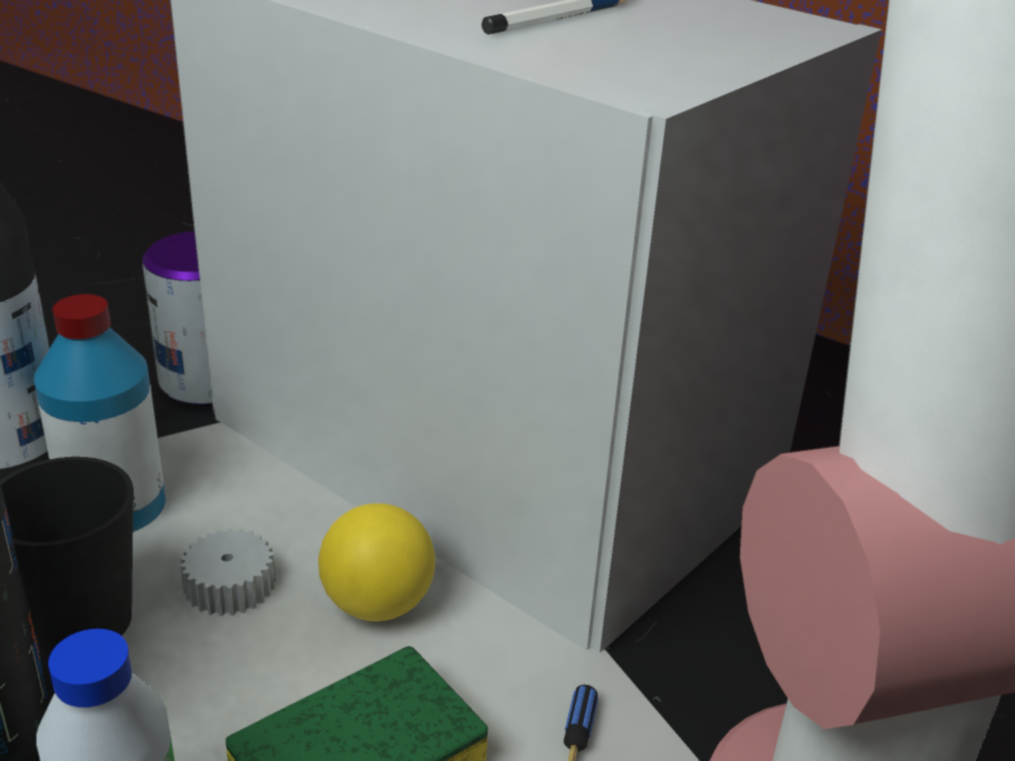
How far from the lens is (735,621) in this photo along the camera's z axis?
27.13 inches

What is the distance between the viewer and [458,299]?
0.616 m

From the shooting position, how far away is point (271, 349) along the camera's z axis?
0.754 m

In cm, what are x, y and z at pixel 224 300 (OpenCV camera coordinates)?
(-18.7, -5.3, 76.8)

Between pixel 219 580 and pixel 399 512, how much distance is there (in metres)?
0.111

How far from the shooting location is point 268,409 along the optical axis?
785 mm

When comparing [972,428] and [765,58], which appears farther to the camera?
[765,58]

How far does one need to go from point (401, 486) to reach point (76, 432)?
0.194 metres

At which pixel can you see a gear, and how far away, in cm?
(228, 572), 67.0 cm

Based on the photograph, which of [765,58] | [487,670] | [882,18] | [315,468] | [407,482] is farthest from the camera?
[882,18]

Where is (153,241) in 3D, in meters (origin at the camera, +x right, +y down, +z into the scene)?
(-0.330, -0.130, 1.081)

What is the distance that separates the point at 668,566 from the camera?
690mm

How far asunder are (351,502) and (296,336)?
4.59 inches

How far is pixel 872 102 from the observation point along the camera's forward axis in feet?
3.055

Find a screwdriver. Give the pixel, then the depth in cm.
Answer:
(580, 719), 60.0 cm

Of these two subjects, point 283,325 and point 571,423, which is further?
point 283,325

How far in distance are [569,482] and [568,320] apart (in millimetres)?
94

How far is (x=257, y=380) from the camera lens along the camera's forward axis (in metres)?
0.780

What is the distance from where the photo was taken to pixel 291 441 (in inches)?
30.74
